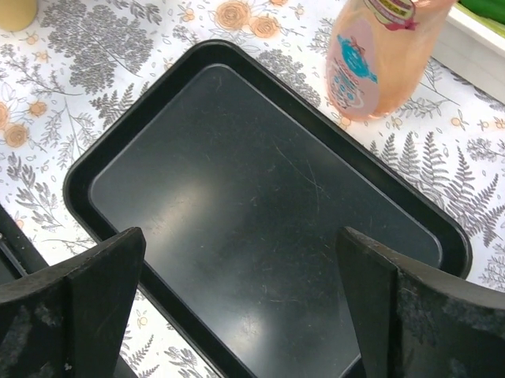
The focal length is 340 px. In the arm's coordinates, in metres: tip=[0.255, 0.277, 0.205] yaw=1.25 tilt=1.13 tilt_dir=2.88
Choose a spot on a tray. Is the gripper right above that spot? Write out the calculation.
Tray: at (222, 167)
Spot straight below the gripper: (263, 259)
Error right in the image ≈ -0.041 m
Error up in the image ≈ 0.094 m
Image right, in the arm's axes = (cos(yaw), sin(yaw)) = (cos(1.25), sin(1.25)) = (0.315, 0.949)
Image up, in the arm's axes = (-sin(yaw), cos(yaw)) = (-0.949, 0.315)
Move = error right × image right + error up × image up = -0.041 × (0.315, 0.949) + 0.094 × (-0.949, 0.315) = (-0.102, -0.009) m
New position = tip + move = (0.255, 0.277) + (-0.102, -0.009) = (0.153, 0.268) m
Distance to move = √((-0.102)² + (-0.009)²) = 0.102 m
Lined up (within 0.02 m)? 0.102 ≥ 0.02, so no
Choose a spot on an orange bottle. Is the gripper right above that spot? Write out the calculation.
Orange bottle: at (384, 33)
Spot straight below the gripper: (263, 259)
Error right in the image ≈ 0.089 m
Error up in the image ≈ 0.135 m
Image right, in the arm's axes = (cos(yaw), sin(yaw)) = (cos(1.25), sin(1.25)) = (0.315, 0.949)
Image up, in the arm's axes = (-sin(yaw), cos(yaw)) = (-0.949, 0.315)
Move = error right × image right + error up × image up = 0.089 × (0.315, 0.949) + 0.135 × (-0.949, 0.315) = (-0.100, 0.127) m
New position = tip + move = (0.255, 0.277) + (-0.100, 0.127) = (0.155, 0.404) m
Distance to move = √((-0.100)² + 0.127²) = 0.162 m
Lined up (within 0.02 m)? 0.162 ≥ 0.02, so no
